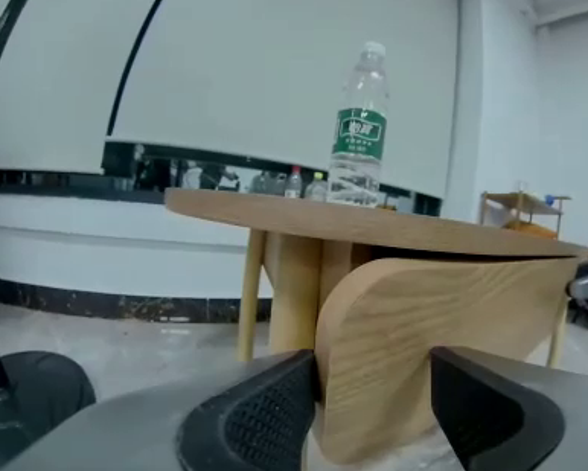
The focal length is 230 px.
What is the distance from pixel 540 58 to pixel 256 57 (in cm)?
254.6

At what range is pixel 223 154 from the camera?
957mm

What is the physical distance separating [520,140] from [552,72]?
1.031 m

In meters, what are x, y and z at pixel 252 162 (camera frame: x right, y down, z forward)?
(-0.185, -0.306, 0.989)

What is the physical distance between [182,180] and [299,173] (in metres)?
0.500

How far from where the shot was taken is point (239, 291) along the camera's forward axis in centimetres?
85.9

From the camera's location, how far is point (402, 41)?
100.6 centimetres

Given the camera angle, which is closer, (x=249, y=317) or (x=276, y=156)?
(x=249, y=317)

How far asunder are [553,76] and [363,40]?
1911mm

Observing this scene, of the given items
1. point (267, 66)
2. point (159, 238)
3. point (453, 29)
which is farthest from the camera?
point (453, 29)

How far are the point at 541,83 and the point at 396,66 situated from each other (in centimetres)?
166.7

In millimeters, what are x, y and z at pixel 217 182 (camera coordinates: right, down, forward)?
(-335, -225, 1011)

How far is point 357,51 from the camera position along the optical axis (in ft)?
3.202

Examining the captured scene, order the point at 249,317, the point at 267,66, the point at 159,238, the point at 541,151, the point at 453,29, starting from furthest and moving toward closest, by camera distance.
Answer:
the point at 541,151 > the point at 453,29 > the point at 267,66 > the point at 159,238 > the point at 249,317

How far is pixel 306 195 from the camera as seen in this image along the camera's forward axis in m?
0.910

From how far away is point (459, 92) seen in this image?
3.626ft

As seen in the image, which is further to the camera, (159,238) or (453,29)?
(453,29)

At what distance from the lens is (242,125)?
0.946 metres

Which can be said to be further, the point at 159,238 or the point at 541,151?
the point at 541,151

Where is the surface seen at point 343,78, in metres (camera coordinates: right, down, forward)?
(0.198, -0.771, 0.991)

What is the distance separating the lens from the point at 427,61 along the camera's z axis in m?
1.054

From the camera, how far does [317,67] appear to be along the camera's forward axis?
0.959 meters

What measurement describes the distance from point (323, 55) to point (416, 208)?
1.100m
